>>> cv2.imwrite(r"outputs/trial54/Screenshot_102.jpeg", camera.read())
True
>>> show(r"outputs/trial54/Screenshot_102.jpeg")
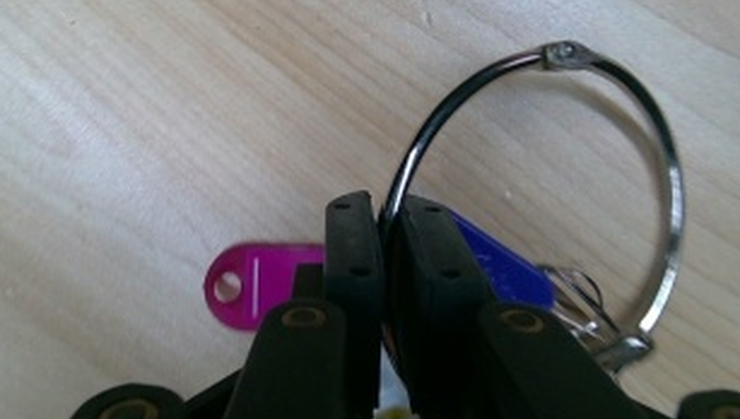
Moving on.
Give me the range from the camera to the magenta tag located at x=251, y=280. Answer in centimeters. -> Approx. 12.8 cm.
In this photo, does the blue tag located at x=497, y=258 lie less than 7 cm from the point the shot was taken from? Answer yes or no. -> No.
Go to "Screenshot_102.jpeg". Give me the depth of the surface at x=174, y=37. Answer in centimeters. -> Approx. 12.3 cm.
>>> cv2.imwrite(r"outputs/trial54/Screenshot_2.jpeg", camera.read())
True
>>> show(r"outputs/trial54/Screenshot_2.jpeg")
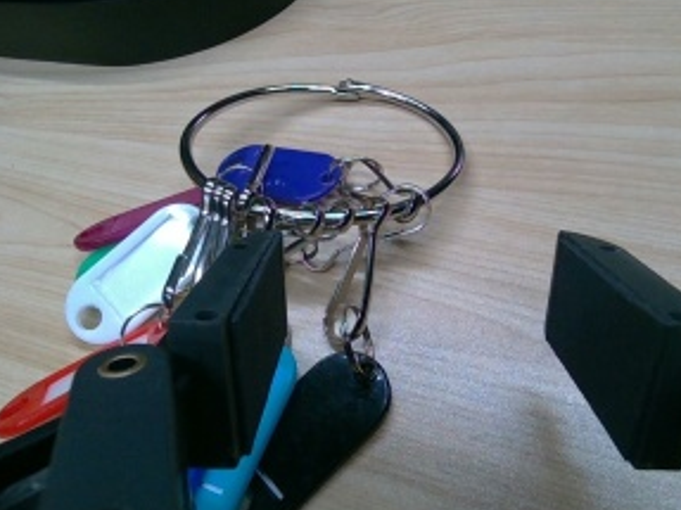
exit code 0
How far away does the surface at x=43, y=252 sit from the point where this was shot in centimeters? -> Approx. 17.5 cm.
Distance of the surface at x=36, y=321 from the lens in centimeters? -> Approx. 15.7 cm.
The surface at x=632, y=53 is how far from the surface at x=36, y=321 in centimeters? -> Approx. 22.1 cm.
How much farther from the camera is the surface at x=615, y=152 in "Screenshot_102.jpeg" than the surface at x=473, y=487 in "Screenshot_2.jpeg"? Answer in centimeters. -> 3.1 cm.
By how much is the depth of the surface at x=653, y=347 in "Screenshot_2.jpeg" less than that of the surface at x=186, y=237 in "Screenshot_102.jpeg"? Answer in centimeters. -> 6.5 cm.
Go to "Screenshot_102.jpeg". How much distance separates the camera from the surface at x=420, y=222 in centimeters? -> Approx. 9.6 cm.
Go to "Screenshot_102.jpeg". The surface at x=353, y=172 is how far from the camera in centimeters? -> Approx. 13.2 cm.
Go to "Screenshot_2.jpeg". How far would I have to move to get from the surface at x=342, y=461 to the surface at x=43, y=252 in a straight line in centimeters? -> Approx. 12.5 cm.
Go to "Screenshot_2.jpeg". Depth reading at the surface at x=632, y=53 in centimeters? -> Approx. 18.5 cm.
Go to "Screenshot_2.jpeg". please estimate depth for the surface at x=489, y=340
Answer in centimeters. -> Approx. 12.4 cm.
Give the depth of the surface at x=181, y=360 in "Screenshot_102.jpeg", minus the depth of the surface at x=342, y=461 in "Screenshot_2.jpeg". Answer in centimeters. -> 2.6 cm.
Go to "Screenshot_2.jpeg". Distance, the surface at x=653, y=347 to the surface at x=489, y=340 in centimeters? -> Approx. 5.9 cm.
